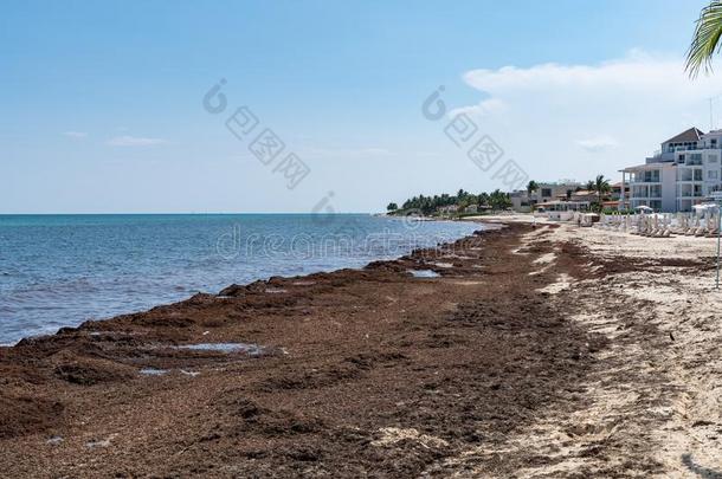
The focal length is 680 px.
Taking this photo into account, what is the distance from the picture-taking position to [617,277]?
1880 centimetres

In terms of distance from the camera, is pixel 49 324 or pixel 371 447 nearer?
pixel 371 447

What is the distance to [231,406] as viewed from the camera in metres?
7.71

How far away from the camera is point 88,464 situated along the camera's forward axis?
6262 millimetres

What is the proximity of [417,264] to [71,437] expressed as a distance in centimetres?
2512

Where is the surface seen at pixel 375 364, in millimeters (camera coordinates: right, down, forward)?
(215, 1825, 9875)

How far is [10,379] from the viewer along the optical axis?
31.7ft

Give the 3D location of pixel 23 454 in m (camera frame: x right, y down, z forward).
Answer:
(-3.31, 2.11, 6.65)

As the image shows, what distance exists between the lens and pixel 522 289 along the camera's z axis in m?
19.9

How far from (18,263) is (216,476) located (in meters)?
42.1

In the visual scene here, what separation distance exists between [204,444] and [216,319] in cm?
911

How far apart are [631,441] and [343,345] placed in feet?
21.9

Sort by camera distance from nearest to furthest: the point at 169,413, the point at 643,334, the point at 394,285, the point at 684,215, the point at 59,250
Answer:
the point at 169,413 → the point at 643,334 → the point at 394,285 → the point at 684,215 → the point at 59,250

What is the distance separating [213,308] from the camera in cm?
1727

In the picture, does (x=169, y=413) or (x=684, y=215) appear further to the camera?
(x=684, y=215)

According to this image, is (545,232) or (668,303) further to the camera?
(545,232)

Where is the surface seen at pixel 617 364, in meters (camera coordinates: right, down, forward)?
(3.38, 1.65, 8.95)

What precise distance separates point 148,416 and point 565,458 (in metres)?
4.70

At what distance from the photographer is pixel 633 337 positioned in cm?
1045

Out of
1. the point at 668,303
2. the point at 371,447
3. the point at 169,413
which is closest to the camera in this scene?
the point at 371,447

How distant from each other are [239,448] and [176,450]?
0.67 metres

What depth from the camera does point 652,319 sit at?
11.5 meters

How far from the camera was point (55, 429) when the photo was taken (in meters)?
7.49
